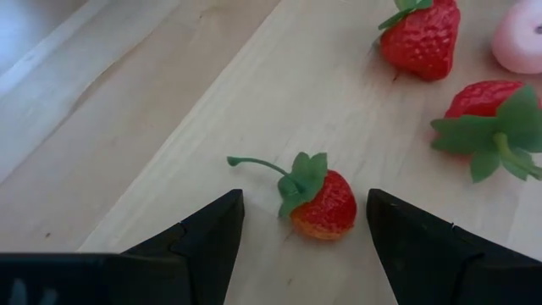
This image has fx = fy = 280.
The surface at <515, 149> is 2 centimeters above the work surface.
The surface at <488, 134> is 2 centimeters above the work surface.
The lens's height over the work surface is 11 centimeters.
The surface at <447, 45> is 2 centimeters above the work surface.
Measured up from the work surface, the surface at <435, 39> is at 2 centimeters.
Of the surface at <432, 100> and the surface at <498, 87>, the surface at <432, 100> is lower.
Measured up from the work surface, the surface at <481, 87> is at 2 centimeters.
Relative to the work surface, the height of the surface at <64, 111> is 0 centimeters.
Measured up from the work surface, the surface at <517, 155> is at 2 centimeters.
